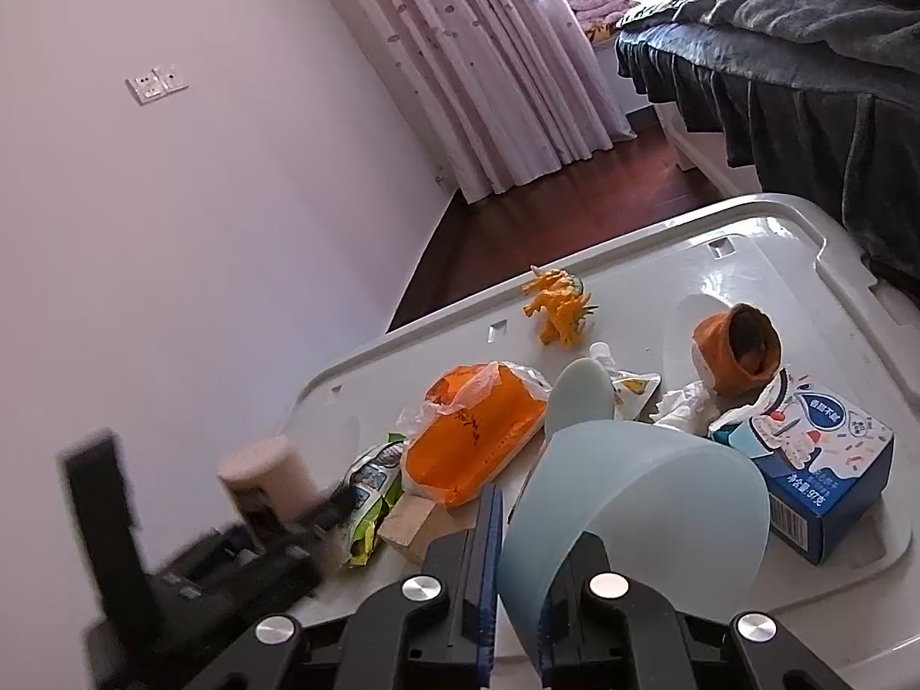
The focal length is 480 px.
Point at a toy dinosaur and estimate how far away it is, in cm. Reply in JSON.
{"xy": [560, 309], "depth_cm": 38.2}
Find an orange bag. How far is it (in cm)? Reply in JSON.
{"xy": [473, 433], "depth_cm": 32.3}
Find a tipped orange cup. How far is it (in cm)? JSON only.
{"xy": [737, 349], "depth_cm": 25.7}
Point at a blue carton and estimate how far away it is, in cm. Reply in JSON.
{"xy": [821, 472], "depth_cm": 16.1}
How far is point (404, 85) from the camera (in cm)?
173.9
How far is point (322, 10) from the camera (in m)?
1.36
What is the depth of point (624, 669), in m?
0.06
